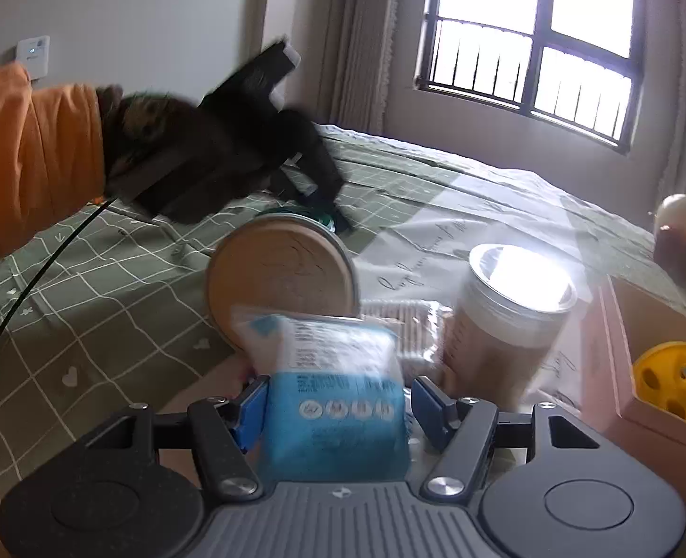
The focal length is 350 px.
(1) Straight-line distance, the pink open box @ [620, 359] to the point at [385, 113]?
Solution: ~7.5 feet
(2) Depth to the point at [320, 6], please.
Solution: ~5.9 feet
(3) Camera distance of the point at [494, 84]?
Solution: ~5.9 feet
